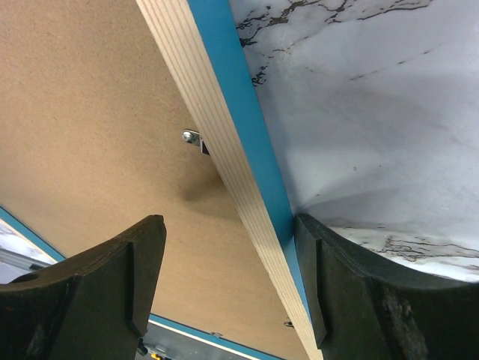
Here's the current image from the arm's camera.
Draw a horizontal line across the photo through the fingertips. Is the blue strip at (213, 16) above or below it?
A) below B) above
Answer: B
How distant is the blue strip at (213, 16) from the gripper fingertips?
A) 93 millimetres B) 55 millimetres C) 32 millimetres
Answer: A
